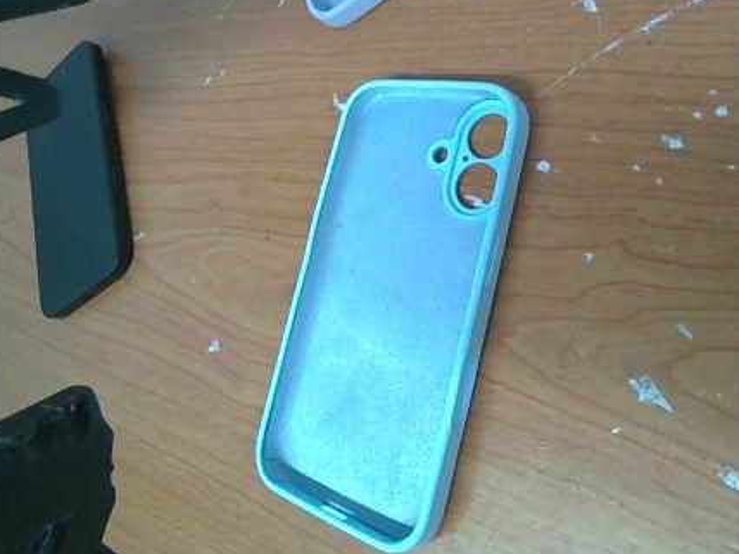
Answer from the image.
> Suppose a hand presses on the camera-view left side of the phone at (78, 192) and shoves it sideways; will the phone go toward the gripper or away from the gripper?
toward the gripper
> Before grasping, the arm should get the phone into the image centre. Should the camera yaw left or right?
left
